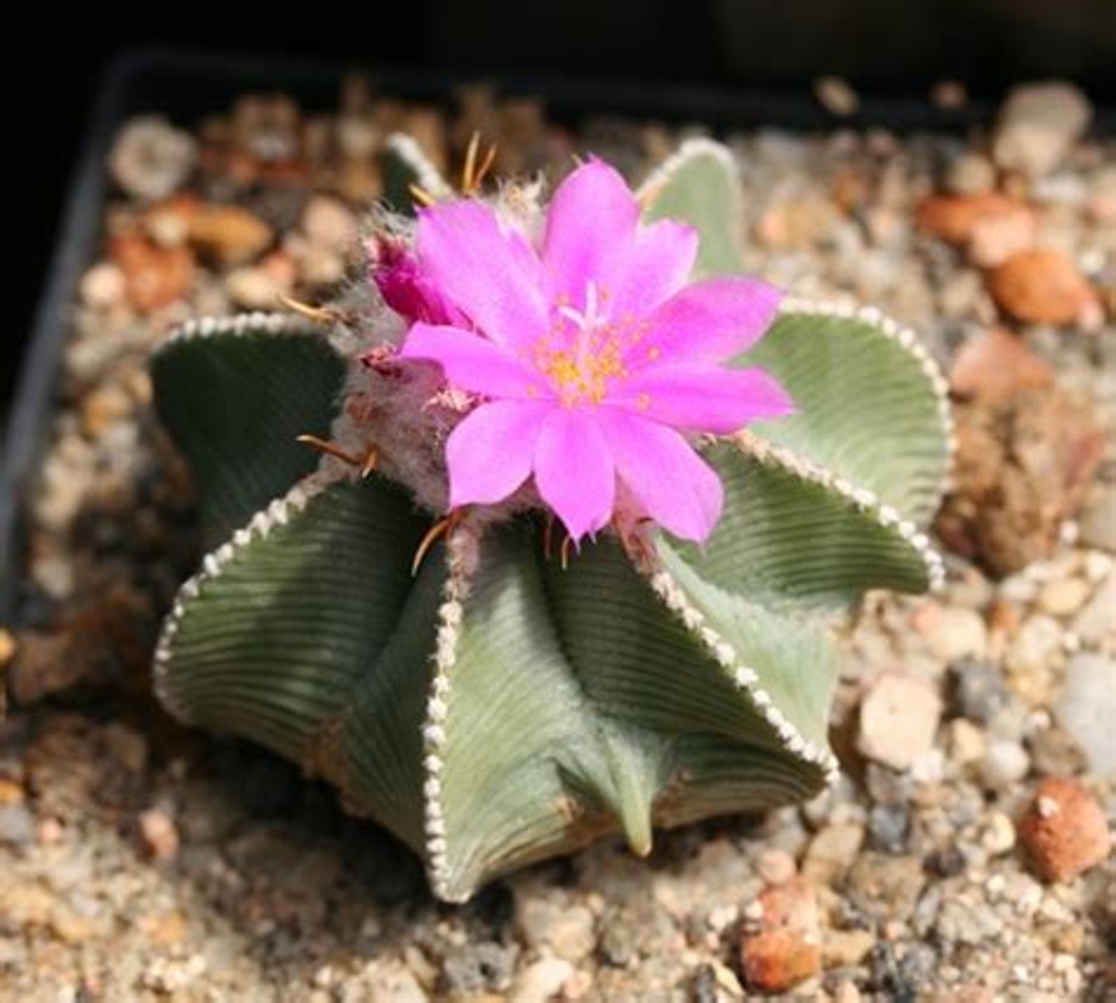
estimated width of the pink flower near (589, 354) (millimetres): 24
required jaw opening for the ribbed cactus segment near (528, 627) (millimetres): 50
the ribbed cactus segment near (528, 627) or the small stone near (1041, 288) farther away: small stone
